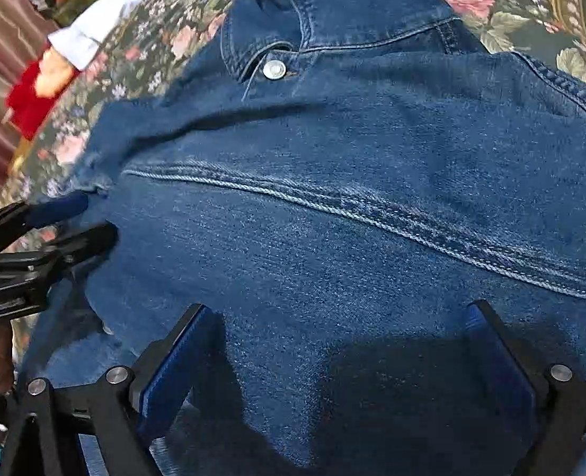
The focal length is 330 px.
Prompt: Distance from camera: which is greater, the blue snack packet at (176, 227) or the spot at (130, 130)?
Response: I'd need a view that shows the blue snack packet, and this one doesn't.

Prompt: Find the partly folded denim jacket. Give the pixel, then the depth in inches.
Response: (387, 184), 4.8 inches

